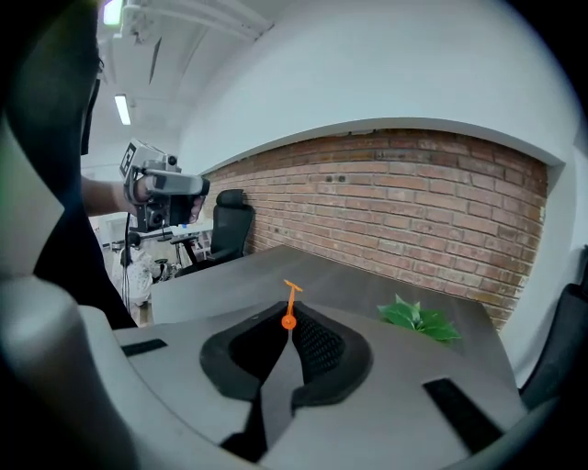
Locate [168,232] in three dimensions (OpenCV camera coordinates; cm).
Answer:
(-323.8, -5.4, 285.2)

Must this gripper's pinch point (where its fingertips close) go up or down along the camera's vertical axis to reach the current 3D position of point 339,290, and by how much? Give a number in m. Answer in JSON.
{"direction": "down", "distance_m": 0.160}

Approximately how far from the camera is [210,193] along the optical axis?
1721 mm

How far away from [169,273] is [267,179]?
193.3 cm

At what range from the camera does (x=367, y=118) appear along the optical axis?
1.317 feet

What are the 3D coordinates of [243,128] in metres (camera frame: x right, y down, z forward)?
(-0.376, -0.786, 0.844)

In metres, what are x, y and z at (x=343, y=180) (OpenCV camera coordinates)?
(0.237, -0.269, 0.642)

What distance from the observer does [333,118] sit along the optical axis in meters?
0.477

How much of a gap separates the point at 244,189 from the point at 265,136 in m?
0.549

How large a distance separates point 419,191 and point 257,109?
3.416 ft

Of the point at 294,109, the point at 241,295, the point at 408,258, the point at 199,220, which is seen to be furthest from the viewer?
the point at 199,220

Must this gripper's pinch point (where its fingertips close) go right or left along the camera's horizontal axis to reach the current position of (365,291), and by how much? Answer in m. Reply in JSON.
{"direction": "right", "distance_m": 0.279}

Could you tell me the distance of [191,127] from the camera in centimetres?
175.8

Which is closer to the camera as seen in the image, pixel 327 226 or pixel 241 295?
pixel 241 295

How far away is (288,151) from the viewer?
805 millimetres

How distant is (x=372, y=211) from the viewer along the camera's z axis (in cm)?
58.4

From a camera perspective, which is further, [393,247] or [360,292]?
[393,247]

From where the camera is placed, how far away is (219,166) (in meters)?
1.287

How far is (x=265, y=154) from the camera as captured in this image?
0.932 metres

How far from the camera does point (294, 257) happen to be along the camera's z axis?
2.541 feet

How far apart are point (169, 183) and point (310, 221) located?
702 mm

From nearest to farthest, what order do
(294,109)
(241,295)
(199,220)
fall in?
(241,295) < (294,109) < (199,220)

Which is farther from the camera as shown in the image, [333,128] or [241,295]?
[333,128]

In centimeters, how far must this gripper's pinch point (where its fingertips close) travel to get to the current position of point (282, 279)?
48.0

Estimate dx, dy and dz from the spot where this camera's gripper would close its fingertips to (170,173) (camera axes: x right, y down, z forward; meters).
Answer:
(-0.174, -0.143, 0.046)

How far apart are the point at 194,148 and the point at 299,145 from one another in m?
1.984

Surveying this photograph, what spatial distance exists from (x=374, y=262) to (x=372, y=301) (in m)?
0.232
